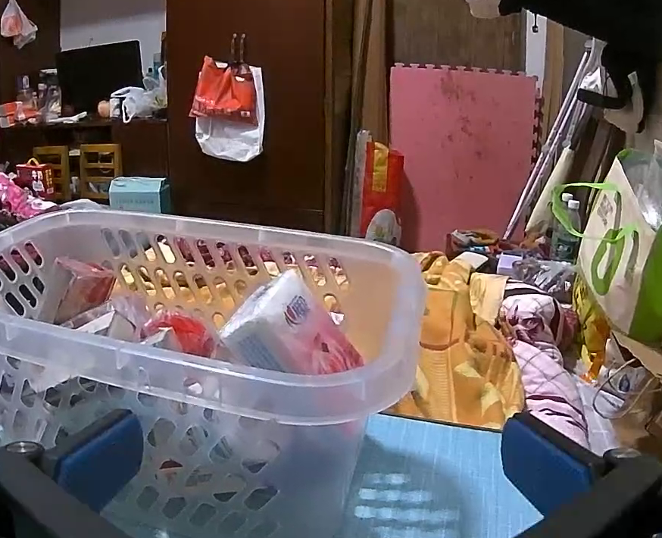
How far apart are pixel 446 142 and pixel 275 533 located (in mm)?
2591

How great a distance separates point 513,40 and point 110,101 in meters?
2.065

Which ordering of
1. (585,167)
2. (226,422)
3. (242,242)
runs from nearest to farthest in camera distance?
1. (226,422)
2. (242,242)
3. (585,167)

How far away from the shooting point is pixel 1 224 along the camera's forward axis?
1241 millimetres

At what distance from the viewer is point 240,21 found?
232.8 cm

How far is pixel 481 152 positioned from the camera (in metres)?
2.656

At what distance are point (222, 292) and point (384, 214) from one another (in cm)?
227.4

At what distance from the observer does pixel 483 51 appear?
259.7 centimetres

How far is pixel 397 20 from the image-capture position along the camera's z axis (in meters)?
2.621

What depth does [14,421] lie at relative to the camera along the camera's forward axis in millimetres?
277

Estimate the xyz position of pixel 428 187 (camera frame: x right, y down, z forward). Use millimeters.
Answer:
(480, -403, 2758)

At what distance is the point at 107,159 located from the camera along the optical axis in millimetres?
2698

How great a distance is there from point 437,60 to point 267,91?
878 mm

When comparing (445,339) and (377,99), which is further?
(377,99)

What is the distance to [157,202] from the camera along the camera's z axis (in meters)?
2.564

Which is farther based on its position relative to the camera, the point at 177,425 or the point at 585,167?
the point at 585,167

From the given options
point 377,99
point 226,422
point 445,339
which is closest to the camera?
point 226,422

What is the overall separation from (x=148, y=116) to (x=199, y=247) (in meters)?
2.486

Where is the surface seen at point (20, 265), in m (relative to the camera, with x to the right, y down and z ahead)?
(-0.227, -0.004, 0.371)

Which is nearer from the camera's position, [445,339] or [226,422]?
[226,422]

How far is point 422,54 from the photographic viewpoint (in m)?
2.649

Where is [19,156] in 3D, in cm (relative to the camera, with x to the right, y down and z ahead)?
(-176.0, -64.8, 282.1)

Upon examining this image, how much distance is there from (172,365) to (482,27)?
2766mm
